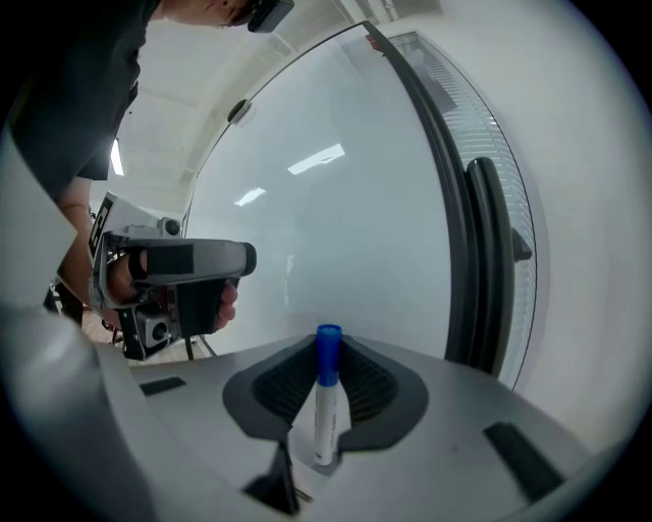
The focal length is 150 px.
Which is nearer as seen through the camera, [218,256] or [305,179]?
[218,256]

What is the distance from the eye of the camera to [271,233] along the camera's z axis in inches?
8.08

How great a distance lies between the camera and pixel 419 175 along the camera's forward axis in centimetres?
10.2

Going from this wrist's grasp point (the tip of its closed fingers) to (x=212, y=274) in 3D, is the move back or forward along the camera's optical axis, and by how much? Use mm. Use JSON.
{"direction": "back", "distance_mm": 22}

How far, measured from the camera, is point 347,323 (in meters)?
0.13

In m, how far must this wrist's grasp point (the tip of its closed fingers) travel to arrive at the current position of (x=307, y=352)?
0.02

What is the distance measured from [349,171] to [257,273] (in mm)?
186

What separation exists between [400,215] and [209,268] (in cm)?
14.0

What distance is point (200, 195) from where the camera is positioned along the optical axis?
59.4 centimetres

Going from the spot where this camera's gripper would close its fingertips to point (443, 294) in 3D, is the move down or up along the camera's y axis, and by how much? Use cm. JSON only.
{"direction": "up", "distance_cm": 2.9}

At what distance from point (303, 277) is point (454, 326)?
0.14m

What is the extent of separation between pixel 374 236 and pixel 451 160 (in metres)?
0.09

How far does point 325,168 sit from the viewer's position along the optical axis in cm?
15.8

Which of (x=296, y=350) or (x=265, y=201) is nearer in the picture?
(x=296, y=350)

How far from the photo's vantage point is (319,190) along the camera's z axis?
0.526 feet

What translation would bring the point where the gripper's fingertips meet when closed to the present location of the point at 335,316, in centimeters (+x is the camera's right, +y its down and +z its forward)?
(1.5, 0.0, 3.3)

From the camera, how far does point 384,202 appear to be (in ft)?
0.39

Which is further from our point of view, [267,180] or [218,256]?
[267,180]

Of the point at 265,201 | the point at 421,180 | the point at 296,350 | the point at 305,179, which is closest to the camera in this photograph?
the point at 296,350

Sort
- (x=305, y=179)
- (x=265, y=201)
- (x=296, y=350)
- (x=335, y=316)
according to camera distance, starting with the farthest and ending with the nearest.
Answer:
(x=265, y=201), (x=305, y=179), (x=335, y=316), (x=296, y=350)

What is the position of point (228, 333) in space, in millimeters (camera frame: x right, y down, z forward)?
(-216, 163, 286)

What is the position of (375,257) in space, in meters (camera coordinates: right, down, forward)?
(0.040, -0.002, 0.122)

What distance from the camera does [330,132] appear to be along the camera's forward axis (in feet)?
0.52

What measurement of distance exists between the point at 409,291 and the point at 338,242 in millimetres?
74

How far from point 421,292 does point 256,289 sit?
0.703ft

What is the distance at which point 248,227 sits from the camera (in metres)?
0.25

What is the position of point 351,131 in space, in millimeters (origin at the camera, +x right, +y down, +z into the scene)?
(28, -143, 140)
